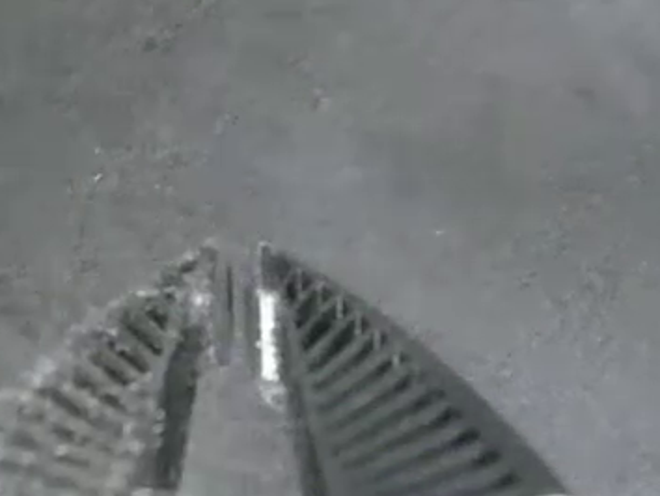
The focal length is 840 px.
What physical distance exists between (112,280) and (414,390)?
95 millimetres

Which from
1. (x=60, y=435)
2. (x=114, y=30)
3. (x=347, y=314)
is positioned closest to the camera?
(x=60, y=435)

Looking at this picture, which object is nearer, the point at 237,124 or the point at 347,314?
the point at 347,314

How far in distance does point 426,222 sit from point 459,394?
0.081 metres

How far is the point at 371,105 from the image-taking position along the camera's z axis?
0.548 ft

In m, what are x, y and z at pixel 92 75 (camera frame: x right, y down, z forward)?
(-0.046, -0.033, 0.161)

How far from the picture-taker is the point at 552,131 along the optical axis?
0.562 feet

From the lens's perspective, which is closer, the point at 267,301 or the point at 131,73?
the point at 267,301

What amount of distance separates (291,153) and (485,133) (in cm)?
3.9

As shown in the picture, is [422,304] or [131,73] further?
[422,304]

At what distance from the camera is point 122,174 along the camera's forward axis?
16.9 cm

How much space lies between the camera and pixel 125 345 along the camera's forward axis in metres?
0.106

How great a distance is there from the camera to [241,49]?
161 millimetres

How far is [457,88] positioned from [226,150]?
1.88 inches

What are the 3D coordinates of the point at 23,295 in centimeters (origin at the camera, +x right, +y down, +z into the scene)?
(-6.4, 1.0, 17.8)

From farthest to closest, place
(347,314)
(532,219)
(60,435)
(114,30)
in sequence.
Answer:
(532,219) > (114,30) > (347,314) > (60,435)

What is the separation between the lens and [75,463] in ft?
0.291

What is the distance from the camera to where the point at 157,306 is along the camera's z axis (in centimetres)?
11.4

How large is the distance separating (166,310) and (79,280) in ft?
0.230

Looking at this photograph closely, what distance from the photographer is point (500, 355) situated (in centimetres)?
18.9

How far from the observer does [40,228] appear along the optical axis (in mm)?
172

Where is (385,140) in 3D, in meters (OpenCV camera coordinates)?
(0.011, -0.022, 0.170)

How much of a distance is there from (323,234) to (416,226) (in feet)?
0.064
